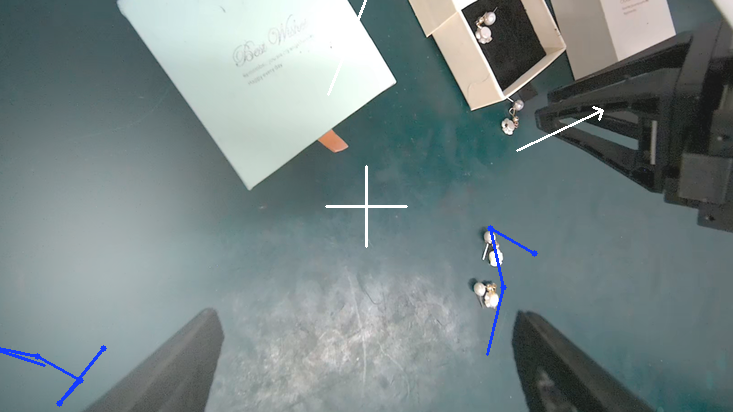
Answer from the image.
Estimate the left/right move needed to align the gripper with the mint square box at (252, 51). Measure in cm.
left by 5.2

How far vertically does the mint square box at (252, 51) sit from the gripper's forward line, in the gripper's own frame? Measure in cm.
up by 6.8

